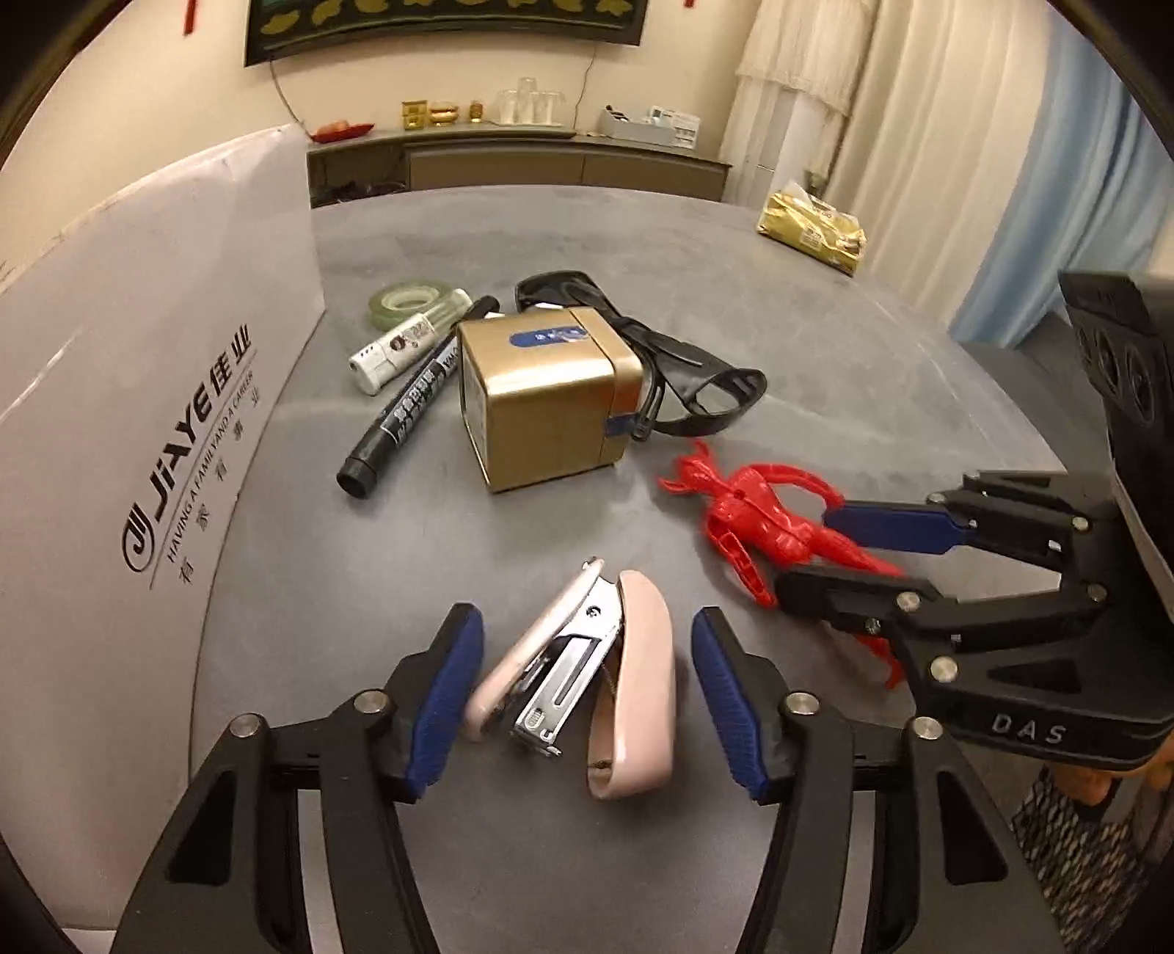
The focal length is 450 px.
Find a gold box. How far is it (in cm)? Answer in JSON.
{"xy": [548, 382], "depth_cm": 12.9}
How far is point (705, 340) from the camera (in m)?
0.249
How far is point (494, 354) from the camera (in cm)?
13.2
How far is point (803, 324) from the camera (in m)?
0.295
